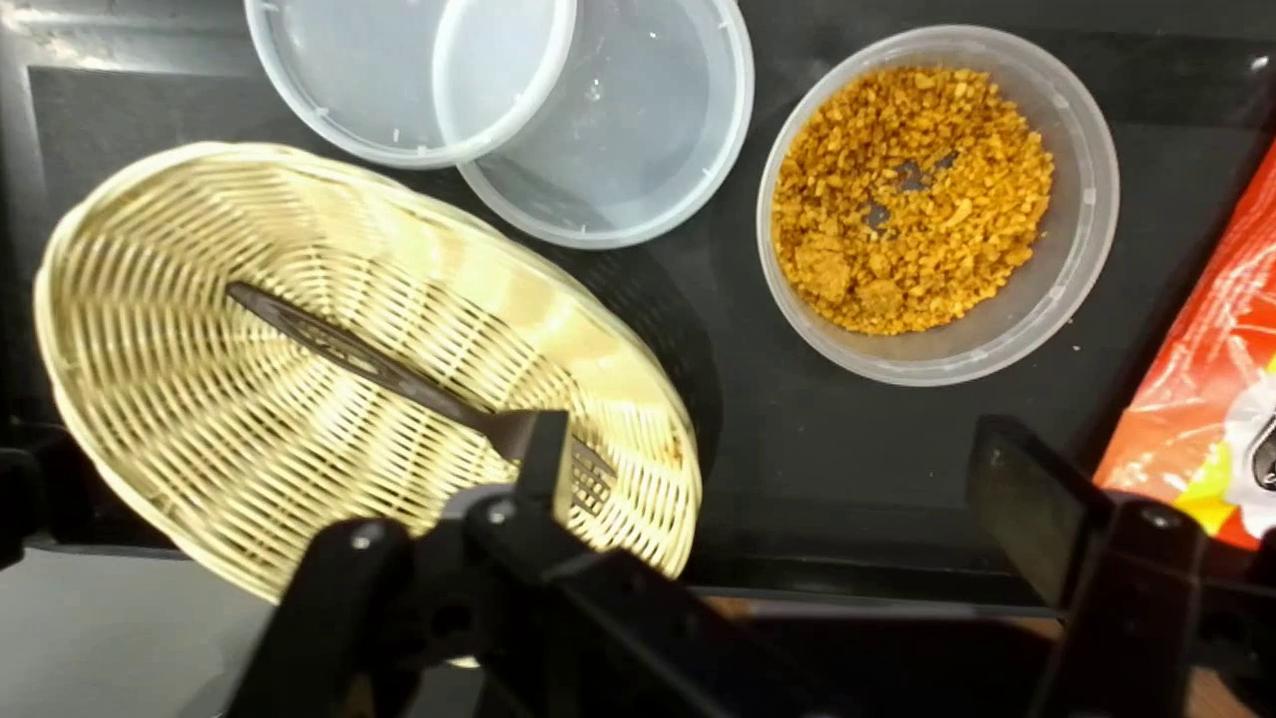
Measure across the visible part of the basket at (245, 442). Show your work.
True size ≈ 20.6 cm
Opposite edges: (53, 383), (645, 347)
Apparent size = √((645 − 53)² + (383 − 347)²) = 593 px
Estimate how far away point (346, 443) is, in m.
0.317
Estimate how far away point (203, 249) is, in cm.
27.7
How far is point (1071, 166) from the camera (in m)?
0.252
